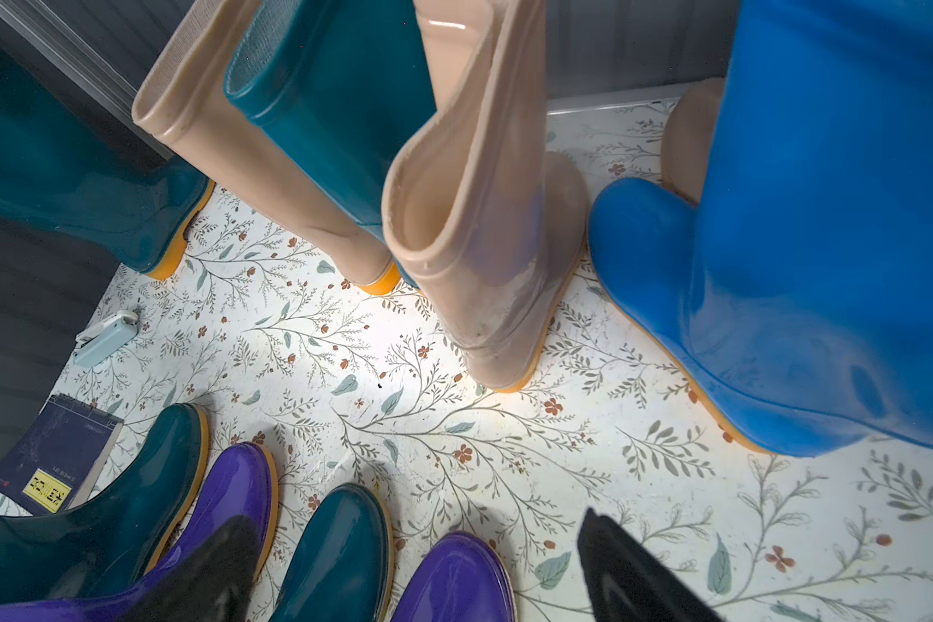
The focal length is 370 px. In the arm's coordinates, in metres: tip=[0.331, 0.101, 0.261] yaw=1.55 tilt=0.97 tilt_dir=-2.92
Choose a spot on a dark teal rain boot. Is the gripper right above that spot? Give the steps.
Dark teal rain boot: at (82, 533)
Where the gripper would land: (525, 530)
Offset right in the image ≈ -0.400 m
Offset up in the image ≈ -0.007 m
Image right, in the arm's axes = (cos(yaw), sin(yaw)) = (cos(1.55), sin(1.55)) = (0.021, 1.000)
Image up, in the arm's axes = (-sin(yaw), cos(yaw)) = (-1.000, 0.021)
Move = offset right × image right + offset up × image up = -0.400 × (0.021, 1.000) + (-0.007) × (-1.000, 0.021) = (-0.001, -0.400) m
Target = tip + move = (0.331, 0.101) + (-0.001, -0.400) = (0.330, -0.299) m
Distance to move = √((-0.001)² + (-0.400)²) = 0.400 m
Lined up (within 0.02 m)? 0.400 ≥ 0.02, so no
